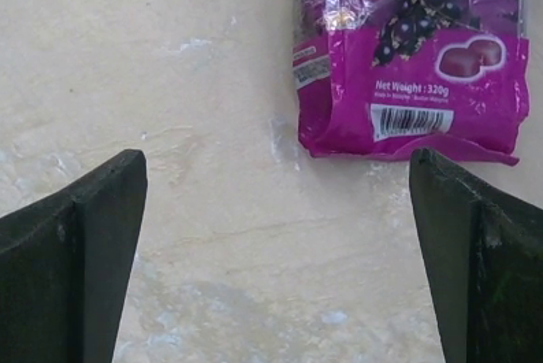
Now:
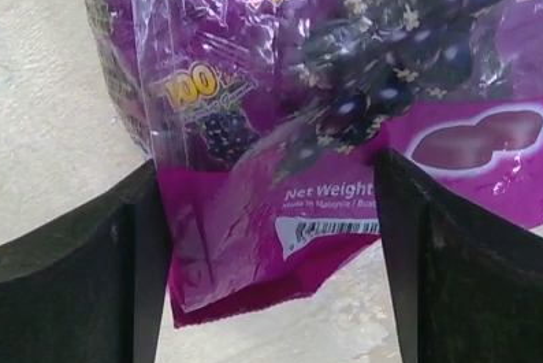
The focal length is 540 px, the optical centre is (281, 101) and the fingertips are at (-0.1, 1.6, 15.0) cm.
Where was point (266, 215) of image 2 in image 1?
[365, 97]
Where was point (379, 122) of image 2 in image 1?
[421, 41]
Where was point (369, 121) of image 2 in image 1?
[416, 40]
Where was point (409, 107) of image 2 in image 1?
[434, 33]
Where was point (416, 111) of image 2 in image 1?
[438, 38]
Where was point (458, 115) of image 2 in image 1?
[458, 41]
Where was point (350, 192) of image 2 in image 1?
[410, 89]
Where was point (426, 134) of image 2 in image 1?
[444, 53]
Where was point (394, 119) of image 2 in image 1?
[428, 41]
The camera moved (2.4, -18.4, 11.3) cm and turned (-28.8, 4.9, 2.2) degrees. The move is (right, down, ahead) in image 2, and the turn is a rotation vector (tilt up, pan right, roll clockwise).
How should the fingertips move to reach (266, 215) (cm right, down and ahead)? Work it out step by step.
In image 1: (365, 97)
Lens distortion: small
Corrected for the turn = (365, 97) rotated by (28.8, -4.9, -2.2) degrees = (320, -203)
Disparity in y = -203 - 215 = -418 px
Pixels from centre = -203 - 101 = -304 px
Depth = (focal length * move down - pixels from centre * move ahead) / disparity = (540 * (-18.4) - (-304) * 11.3) / (-418) = (-9936 - (-3435.2)) / (-418) = -6500.8 / (-418) = 15.6 cm
Right of the camera = (x - centre x) * depth / focal length = (266 - 281) * 15.6 / 540 = -0.4 cm
Down from the camera = (y - centre y) * depth / focal length = (215 - 101) * 15.6 / 540 = 3.3 cm
Offset = (right, down, depth) - fingertips = (-0.4, 3.3, 15.6) - (-0.1, 1.6, 15.0) = (-0.3, 1.7, 0.6) cm
Between the fingers? maybe
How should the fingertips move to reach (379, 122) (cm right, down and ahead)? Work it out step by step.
In image 1: (421, 41)
Lens distortion: small
Corrected for the turn = (421, 41) rotated by (28.8, -4.9, -2.2) degrees = (387, -280)
Disparity in y = -280 - 122 = -402 px
Pixels from centre = -280 - 101 = -381 px
Depth = (focal length * move down - pixels from centre * move ahead) / disparity = (540 * (-18.4) - (-381) * 11.3) / (-402) = (-9936 - (-4305.3)) / (-402) = -5630.7 / (-402) = 14.0 cm
Right of the camera = (x - centre x) * depth / focal length = (379 - 281) * 14.0 / 540 = 2.5 cm
Down from the camera = (y - centre y) * depth / focal length = (122 - 101) * 14.0 / 540 = 0.5 cm
Offset = (right, down, depth) - fingertips = (2.5, 0.5, 14.0) - (-0.1, 1.6, 15.0) = (2.6, -1.1, -1.0) cm
Between the fingers? maybe
